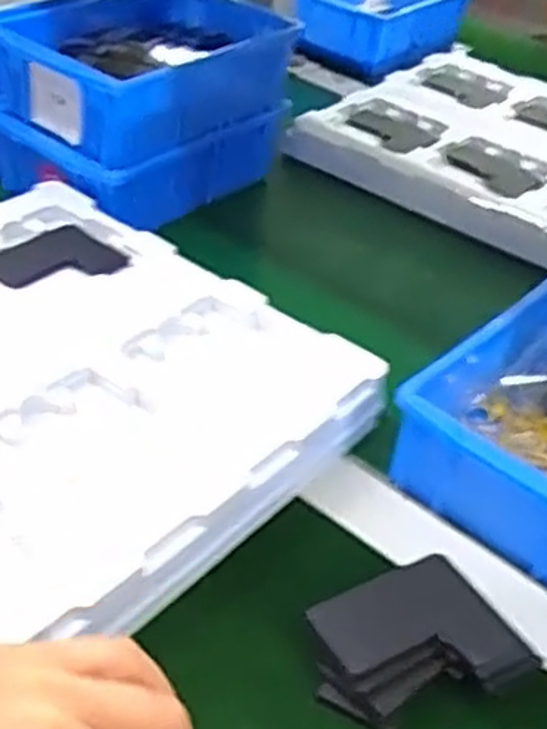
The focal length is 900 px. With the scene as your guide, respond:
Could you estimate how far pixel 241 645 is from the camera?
397 millimetres

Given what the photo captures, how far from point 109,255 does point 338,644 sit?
0.301m

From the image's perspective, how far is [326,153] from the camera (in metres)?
0.757

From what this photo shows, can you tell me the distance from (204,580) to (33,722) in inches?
7.36

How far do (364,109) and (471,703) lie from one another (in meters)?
0.579

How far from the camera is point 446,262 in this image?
2.263 feet

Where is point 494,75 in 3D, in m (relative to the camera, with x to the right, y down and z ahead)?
(0.221, -0.291, 0.929)

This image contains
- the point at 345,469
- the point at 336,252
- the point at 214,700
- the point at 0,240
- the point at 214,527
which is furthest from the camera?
the point at 336,252

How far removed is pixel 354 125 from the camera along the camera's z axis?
816 millimetres

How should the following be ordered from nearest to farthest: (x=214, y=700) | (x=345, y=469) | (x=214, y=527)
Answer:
(x=214, y=700) → (x=214, y=527) → (x=345, y=469)

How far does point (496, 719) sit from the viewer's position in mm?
385

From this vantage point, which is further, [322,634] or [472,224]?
[472,224]

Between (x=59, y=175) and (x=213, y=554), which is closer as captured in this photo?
(x=213, y=554)

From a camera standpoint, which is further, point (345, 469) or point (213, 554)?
point (345, 469)

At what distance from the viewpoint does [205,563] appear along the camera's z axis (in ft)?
1.369

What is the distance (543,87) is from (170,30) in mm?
411

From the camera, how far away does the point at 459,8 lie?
1.007 metres

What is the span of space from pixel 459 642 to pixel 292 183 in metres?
0.443

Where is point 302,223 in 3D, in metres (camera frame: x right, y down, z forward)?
(0.022, -0.109, 0.698)

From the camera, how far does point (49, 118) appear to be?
60.7cm

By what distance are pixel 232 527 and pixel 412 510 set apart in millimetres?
106

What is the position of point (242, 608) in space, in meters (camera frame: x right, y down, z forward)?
(-0.015, 0.112, 0.413)

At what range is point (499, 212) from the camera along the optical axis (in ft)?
2.286
